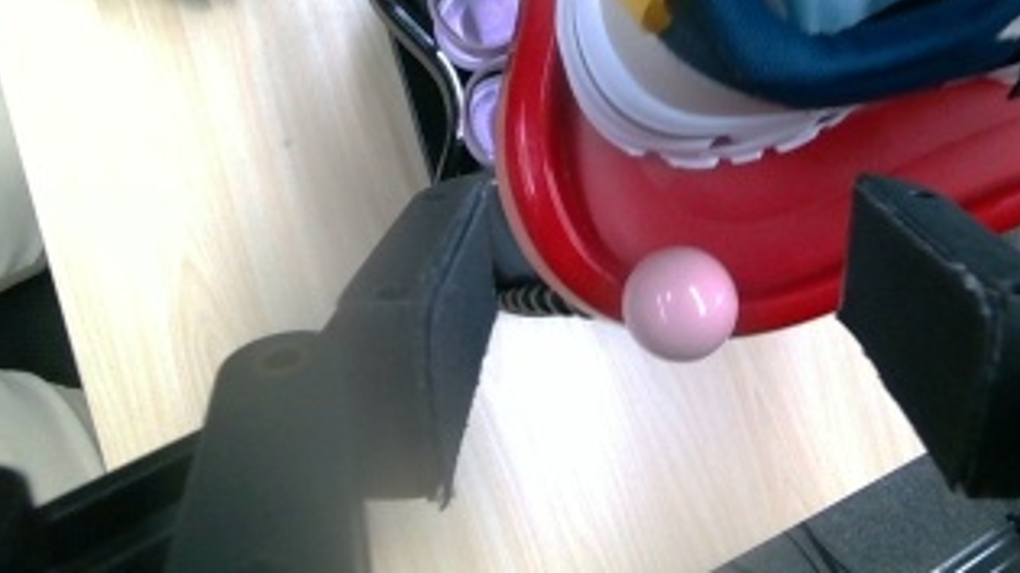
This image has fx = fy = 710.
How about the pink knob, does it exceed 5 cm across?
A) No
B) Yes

A) No

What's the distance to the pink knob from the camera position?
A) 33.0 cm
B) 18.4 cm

B) 18.4 cm

